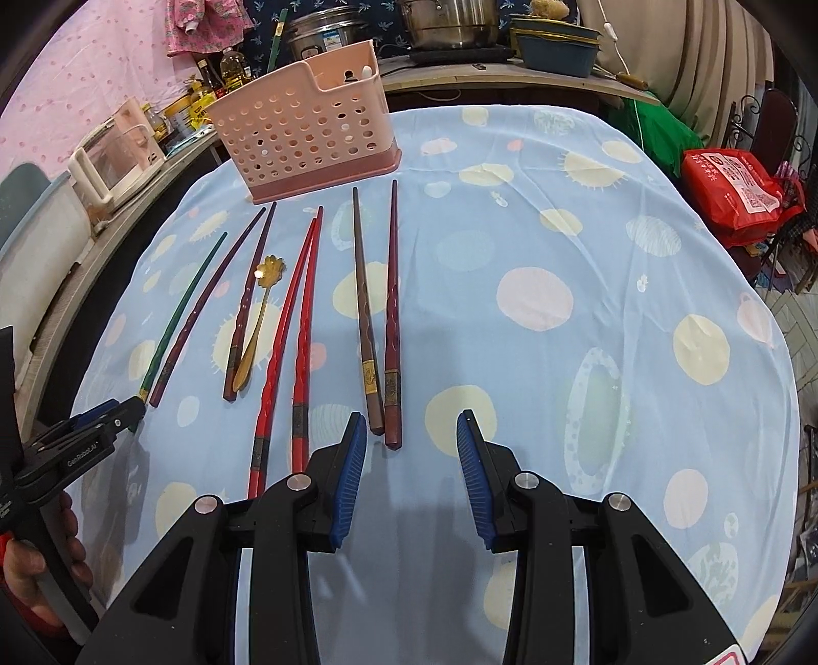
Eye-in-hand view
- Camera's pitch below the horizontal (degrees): 54°
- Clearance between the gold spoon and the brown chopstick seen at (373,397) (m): 0.07 meters
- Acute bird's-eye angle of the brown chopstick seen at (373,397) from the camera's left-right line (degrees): 84°
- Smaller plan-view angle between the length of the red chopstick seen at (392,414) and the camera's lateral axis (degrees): 89°
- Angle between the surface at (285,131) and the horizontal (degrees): 89°
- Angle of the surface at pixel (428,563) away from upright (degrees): 90°
